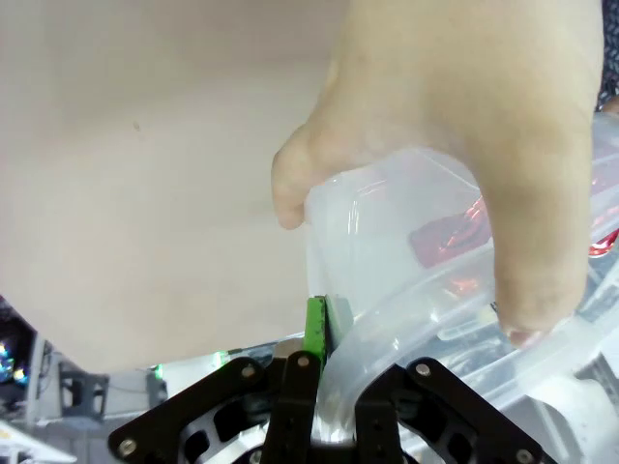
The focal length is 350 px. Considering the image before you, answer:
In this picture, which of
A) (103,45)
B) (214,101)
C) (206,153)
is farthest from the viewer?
(206,153)

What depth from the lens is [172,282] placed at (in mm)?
436

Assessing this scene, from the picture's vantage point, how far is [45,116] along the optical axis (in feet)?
0.805

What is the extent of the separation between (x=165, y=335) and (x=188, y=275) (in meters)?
0.153

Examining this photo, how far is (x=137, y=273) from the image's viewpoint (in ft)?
1.341

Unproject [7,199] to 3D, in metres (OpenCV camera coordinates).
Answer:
(-0.333, -0.041, 0.282)

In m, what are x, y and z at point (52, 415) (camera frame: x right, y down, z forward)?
(-2.581, 1.793, 2.511)

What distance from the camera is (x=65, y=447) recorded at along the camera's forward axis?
2529 millimetres

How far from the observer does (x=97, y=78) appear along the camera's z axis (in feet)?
0.794

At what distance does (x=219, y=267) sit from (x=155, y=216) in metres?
0.114

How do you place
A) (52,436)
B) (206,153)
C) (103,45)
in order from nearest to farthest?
(103,45) < (206,153) < (52,436)

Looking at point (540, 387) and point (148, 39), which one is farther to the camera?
point (540, 387)

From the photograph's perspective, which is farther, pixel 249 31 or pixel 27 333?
pixel 27 333

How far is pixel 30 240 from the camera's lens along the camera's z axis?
12.82 inches

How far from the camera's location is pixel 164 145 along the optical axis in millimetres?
307

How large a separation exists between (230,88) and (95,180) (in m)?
0.166

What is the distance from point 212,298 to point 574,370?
782mm

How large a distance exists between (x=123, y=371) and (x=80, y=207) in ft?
1.285

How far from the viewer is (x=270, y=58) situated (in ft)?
0.908

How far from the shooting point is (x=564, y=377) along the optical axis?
1.941 feet

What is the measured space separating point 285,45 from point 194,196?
0.588 feet

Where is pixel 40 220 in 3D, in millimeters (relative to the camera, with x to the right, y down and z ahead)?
(-305, -18, 315)
